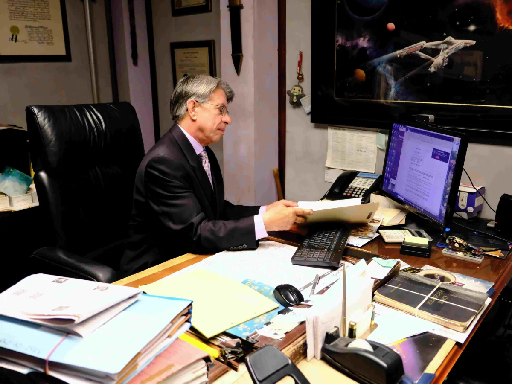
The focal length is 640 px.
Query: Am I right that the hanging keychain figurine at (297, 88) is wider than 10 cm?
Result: no
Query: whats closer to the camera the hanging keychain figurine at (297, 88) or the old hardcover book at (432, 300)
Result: old hardcover book
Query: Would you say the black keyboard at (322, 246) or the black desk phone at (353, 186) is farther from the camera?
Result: black desk phone
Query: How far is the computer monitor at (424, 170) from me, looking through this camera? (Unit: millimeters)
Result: 1887
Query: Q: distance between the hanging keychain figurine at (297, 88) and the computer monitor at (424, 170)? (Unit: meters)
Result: 0.824
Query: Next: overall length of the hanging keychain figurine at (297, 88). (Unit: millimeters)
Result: 225
